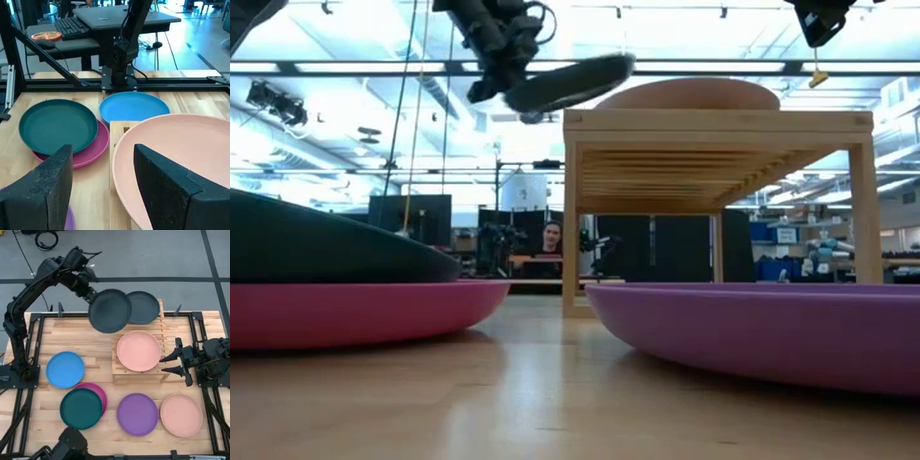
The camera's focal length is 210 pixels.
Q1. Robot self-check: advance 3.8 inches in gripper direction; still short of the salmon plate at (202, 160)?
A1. Yes.

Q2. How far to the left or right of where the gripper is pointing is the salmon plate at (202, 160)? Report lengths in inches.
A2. 5.3 right

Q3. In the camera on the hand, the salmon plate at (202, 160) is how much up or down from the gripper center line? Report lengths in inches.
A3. 3.3 down

